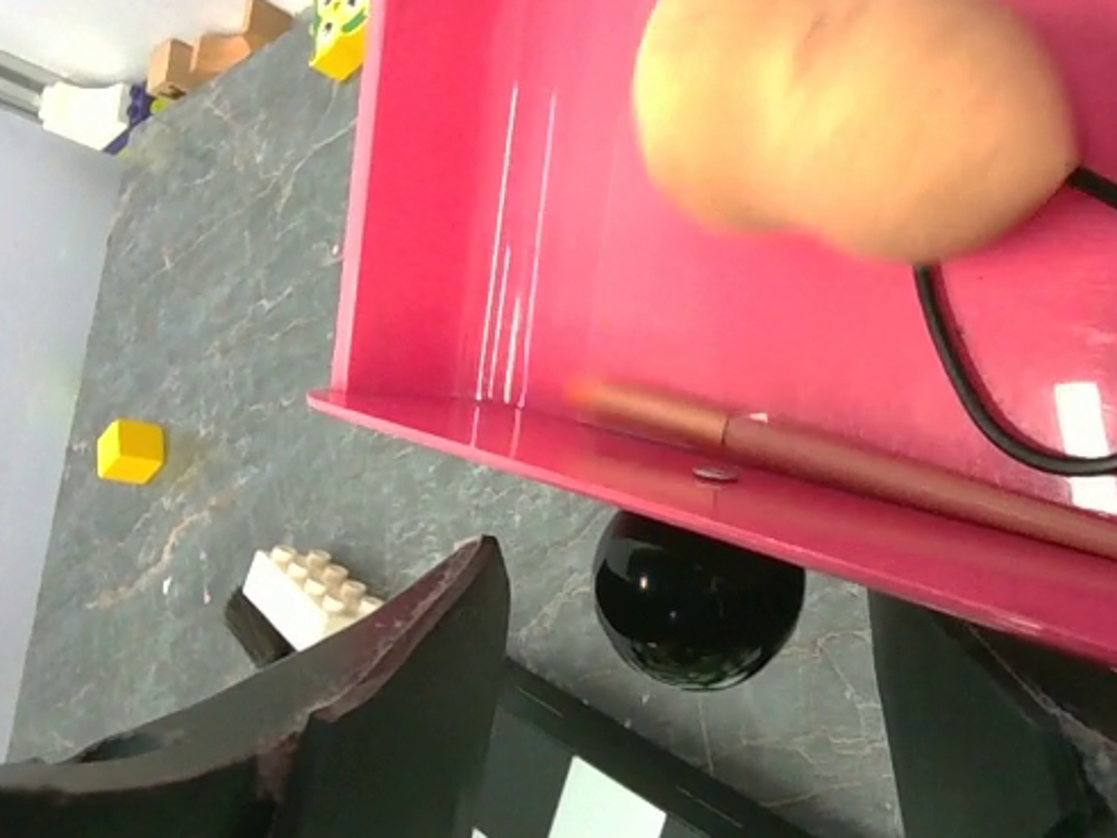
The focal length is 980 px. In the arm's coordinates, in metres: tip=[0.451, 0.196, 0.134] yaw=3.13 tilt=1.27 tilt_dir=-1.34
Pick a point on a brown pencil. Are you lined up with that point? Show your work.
Brown pencil: pixel (875, 471)
Going straight down, the gripper lands at: (686, 561)
Error right in the image ≈ 0.024 m
Error up in the image ≈ 0.014 m
Image right, in the arm's axes = (cos(yaw), sin(yaw)) = (cos(3.13), sin(3.13)) = (-1.000, 0.012)
Image up, in the arm's axes = (-sin(yaw), cos(yaw)) = (-0.012, -1.000)
Move = error right × image right + error up × image up = 0.024 × (-1.000, 0.012) + 0.014 × (-0.012, -1.000) = (-0.024, -0.014) m
Goal = tip + move = (0.451, 0.196) + (-0.024, -0.014) = (0.427, 0.182) m
Distance to move = √((-0.024)² + (-0.014)²) = 0.028 m
Lined up (within 0.02 m)? 0.028 ≥ 0.02, so no
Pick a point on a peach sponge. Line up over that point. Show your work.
Peach sponge: pixel (852, 80)
Going straight down, the gripper lands at: (686, 561)
Error right in the image ≈ 0.038 m
Error up in the image ≈ 0.062 m
Image right, in the arm's axes = (cos(yaw), sin(yaw)) = (cos(3.13), sin(3.13)) = (-1.000, 0.012)
Image up, in the arm's axes = (-sin(yaw), cos(yaw)) = (-0.012, -1.000)
Move = error right × image right + error up × image up = 0.038 × (-1.000, 0.012) + 0.062 × (-0.012, -1.000) = (-0.039, -0.062) m
Goal = tip + move = (0.451, 0.196) + (-0.039, -0.062) = (0.412, 0.134) m
Distance to move = √((-0.039)² + (-0.062)²) = 0.073 m
Lined up before the move (within 0.02 m)? 0.073 ≥ 0.02, so no
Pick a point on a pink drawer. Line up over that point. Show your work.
Pink drawer: pixel (489, 176)
Going straight down, the gripper lands at: (686, 561)
Error right in the image ≈ -0.043 m
Error up in the image ≈ 0.080 m
Image right, in the arm's axes = (cos(yaw), sin(yaw)) = (cos(3.13), sin(3.13)) = (-1.000, 0.012)
Image up, in the arm's axes = (-sin(yaw), cos(yaw)) = (-0.012, -1.000)
Move = error right × image right + error up × image up = -0.043 × (-1.000, 0.012) + 0.080 × (-0.012, -1.000) = (0.042, -0.081) m
Goal = tip + move = (0.451, 0.196) + (0.042, -0.081) = (0.493, 0.115) m
Distance to move = √(0.042² + (-0.081)²) = 0.091 m
Lined up before the move (within 0.02 m)? 0.091 ≥ 0.02, so no
